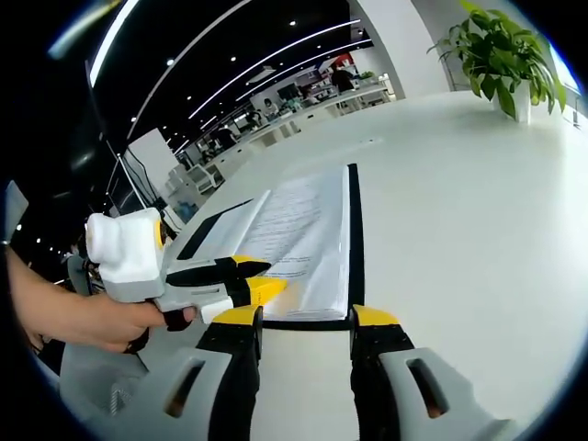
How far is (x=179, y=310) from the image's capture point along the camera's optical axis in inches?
5.40

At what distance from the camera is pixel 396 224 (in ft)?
0.675

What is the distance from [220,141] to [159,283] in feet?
16.830

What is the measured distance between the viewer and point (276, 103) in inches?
202.83

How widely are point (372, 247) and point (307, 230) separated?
9.5 centimetres

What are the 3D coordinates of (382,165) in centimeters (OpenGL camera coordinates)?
(14.6, 10.7, -32.0)

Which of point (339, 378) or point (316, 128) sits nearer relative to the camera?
point (339, 378)

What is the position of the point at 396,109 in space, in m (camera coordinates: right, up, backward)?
(0.378, 0.462, -0.613)

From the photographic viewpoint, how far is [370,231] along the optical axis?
0.216 meters

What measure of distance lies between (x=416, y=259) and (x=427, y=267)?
15 millimetres

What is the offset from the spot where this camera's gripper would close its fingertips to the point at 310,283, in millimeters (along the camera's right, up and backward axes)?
(5, 4, -59)

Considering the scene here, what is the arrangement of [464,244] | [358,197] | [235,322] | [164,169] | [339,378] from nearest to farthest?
[235,322], [339,378], [464,244], [358,197], [164,169]

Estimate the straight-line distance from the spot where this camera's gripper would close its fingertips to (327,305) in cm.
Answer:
3.9

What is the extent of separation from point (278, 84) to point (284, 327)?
645.3 centimetres

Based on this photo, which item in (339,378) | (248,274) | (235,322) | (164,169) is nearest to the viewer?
(235,322)

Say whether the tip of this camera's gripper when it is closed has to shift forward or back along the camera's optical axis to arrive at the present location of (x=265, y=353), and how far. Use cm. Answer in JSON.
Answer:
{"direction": "forward", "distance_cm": 3.0}

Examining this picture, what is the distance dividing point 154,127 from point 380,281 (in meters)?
5.720

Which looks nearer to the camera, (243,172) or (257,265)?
(257,265)

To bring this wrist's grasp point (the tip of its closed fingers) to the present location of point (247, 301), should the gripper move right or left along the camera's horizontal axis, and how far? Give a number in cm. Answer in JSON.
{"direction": "left", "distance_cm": 5.5}

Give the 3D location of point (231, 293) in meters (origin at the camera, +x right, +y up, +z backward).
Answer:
(-0.063, -0.062, -0.160)

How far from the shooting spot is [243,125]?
5.047m

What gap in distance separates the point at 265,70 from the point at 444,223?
6.714 m

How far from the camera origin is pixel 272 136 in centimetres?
308.2

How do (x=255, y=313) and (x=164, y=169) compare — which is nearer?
(x=255, y=313)

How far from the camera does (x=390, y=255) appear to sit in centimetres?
17.9

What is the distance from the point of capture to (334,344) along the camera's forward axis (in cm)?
13.7

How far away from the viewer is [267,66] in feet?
14.829
